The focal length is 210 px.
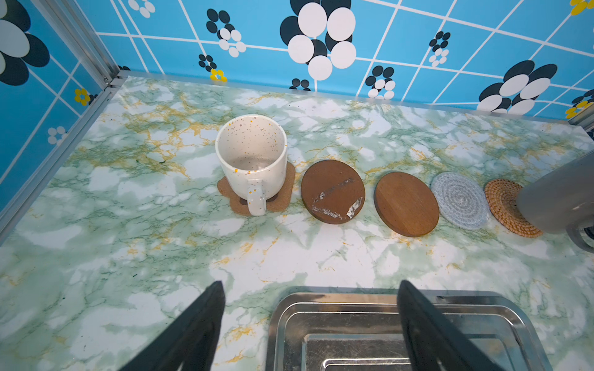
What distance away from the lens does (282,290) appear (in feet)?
0.903

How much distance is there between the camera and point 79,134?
0.367m

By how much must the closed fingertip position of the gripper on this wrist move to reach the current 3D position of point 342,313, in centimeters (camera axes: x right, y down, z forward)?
(4.3, 11.9, 17.4)

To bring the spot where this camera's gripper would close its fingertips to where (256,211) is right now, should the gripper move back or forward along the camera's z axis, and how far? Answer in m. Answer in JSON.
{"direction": "forward", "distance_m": 0.173}

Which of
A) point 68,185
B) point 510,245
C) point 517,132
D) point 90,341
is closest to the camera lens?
point 90,341

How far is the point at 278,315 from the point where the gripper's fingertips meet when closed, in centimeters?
19.6

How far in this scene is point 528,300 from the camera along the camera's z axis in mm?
304

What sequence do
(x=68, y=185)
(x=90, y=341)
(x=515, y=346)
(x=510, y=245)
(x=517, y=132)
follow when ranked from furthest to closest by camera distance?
(x=517, y=132)
(x=510, y=245)
(x=68, y=185)
(x=515, y=346)
(x=90, y=341)

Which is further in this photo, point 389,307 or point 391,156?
point 391,156

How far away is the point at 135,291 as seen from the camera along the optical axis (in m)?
0.257

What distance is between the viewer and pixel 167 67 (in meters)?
0.477

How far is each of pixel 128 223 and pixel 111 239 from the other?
0.080 ft

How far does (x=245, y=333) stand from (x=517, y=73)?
72.2cm

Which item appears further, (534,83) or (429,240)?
(534,83)

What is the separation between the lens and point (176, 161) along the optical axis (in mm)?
354

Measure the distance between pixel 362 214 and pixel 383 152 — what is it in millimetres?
139

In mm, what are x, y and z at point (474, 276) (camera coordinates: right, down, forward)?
(246, 147, 313)

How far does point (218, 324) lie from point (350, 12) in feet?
1.552

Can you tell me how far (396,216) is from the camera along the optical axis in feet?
1.107

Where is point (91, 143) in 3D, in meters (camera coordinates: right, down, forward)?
(-0.373, -0.045, 0.354)

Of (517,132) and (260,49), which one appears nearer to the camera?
(260,49)

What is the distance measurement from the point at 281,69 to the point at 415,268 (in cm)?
45.2

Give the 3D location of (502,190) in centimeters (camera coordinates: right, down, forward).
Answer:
(36.6, 3.4, 39.7)

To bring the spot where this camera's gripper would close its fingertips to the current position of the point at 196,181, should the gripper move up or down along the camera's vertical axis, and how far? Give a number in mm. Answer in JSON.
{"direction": "up", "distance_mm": 36}

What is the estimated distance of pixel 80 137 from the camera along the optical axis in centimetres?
36.1

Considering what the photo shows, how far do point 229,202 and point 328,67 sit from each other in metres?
0.351

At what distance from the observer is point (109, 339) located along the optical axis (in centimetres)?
23.2
